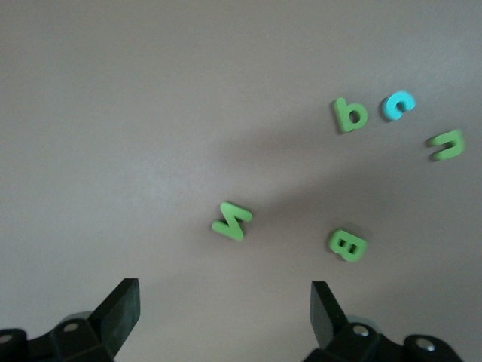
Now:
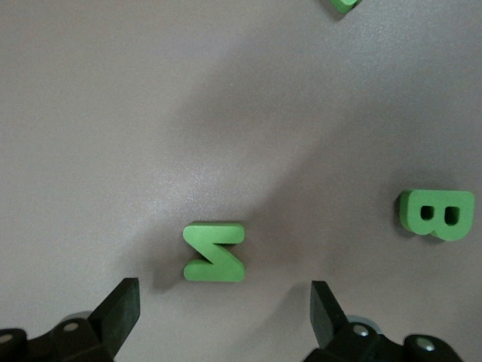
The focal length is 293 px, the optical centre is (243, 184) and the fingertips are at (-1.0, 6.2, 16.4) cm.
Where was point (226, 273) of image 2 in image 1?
[233, 234]
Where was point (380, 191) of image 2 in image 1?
[325, 224]
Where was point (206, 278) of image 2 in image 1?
[222, 232]
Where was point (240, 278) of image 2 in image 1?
[240, 240]
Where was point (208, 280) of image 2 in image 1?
[223, 233]
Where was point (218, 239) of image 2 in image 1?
[237, 214]
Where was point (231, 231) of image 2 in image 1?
[245, 214]
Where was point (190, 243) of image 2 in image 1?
[222, 211]
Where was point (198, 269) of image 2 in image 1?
[220, 226]
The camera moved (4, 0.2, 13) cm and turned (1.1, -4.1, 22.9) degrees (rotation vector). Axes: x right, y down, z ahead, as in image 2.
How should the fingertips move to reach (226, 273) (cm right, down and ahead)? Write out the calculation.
Same point in image 1: (233, 234)
Lens distortion: small
With the camera's turn undone = (233, 234) rotated by (-1.1, 4.1, -22.9) degrees = (275, 236)
Shift in x = 275 - 226 = 49 px
Pixels from centre = 275 - 243 = 32 px
Depth = (focal length * move right - pixels from centre * move ahead) / shift = (293 * 4 - 32 * 13) / 49 = (1172 - 416) / 49 = 756 / 49 = 15.4 cm
Right of the camera = (x - centre x) * depth / focal length = (226 - 243) * 15.4 / 293 = -0.9 cm
Down from the camera = (y - centre y) * depth / focal length = (273 - 184) * 15.4 / 293 = 4.7 cm
Offset = (right, down, depth) - fingertips = (-0.9, 4.7, 15.4) - (-1.0, 6.2, 16.4) = (0.1, -1.5, -1.0) cm
Would the fingertips close on that exact spot? maybe
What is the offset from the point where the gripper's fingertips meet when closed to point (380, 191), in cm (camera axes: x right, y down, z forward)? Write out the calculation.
Same point in image 1: (325, 224)
Lens distortion: small
With the camera's turn undone = (325, 224) rotated by (-1.1, 4.1, -22.9) degrees = (358, 190)
Shift in x = 358 - 380 = -22 px
Pixels from centre = 358 - 243 = 115 px
Depth = (focal length * move right - pixels from centre * move ahead) / shift = (293 * 4 - 115 * 13) / (-22) = (1172 - 1495) / (-22) = -323 / (-22) = 14.7 cm
Right of the camera = (x - centre x) * depth / focal length = (380 - 243) * 14.7 / 293 = 6.9 cm
Down from the camera = (y - centre y) * depth / focal length = (191 - 184) * 14.7 / 293 = 0.4 cm
Offset = (right, down, depth) - fingertips = (6.9, 0.4, 14.7) - (-1.0, 6.2, 16.4) = (7.9, -5.8, -1.7) cm
Would the fingertips close on that exact spot? no
